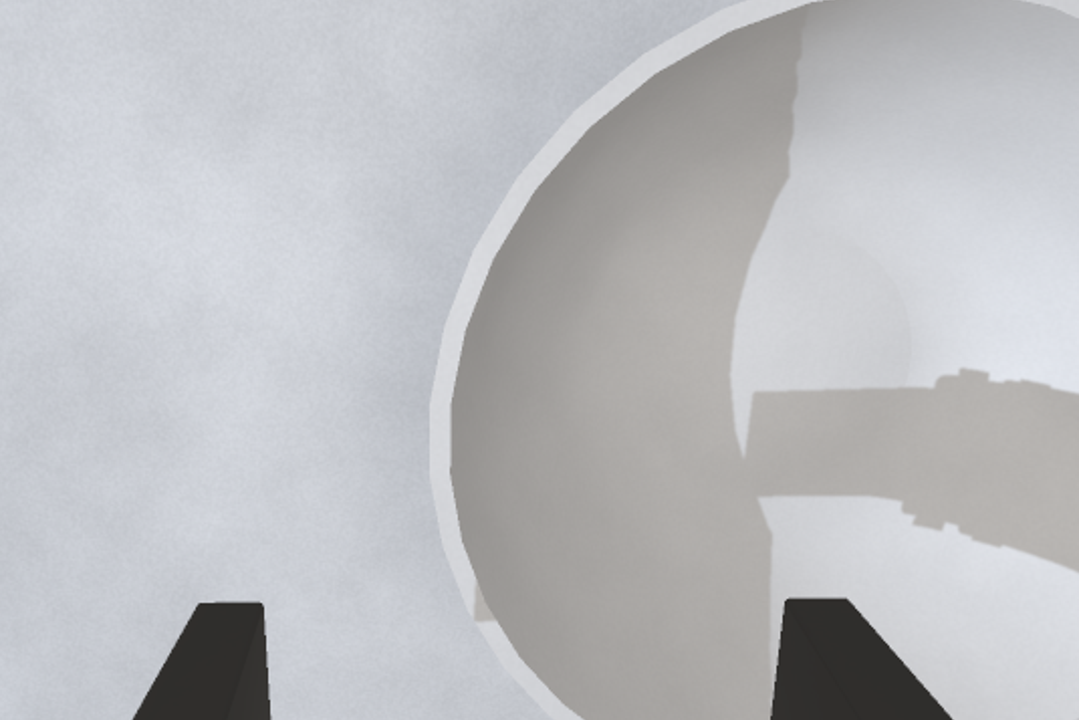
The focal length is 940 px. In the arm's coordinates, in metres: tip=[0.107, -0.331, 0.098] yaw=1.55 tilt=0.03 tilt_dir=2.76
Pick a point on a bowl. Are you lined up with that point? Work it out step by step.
Bowl: at (799, 374)
Spot straight below the gripper: (500, 526)
Gap right in the picture ≈ 0.059 m
Gap up in the picture ≈ 0.018 m
Picture right, in the arm's axes = (cos(yaw), sin(yaw)) = (cos(1.55), sin(1.55)) = (0.021, 1.000)
Picture up, in the arm's axes = (-sin(yaw), cos(yaw)) = (-1.000, 0.021)
Move = gap right × picture right + gap up × picture up = 0.059 × (0.021, 1.000) + 0.018 × (-1.000, 0.021) = (-0.017, 0.059) m
Goal = tip + move = (0.107, -0.331) + (-0.017, 0.059) = (0.090, -0.272) m
Length of the move = √((-0.017)² + 0.059²) = 0.061 m
Lined up (within 0.02 m)? 0.061 ≥ 0.02, so no
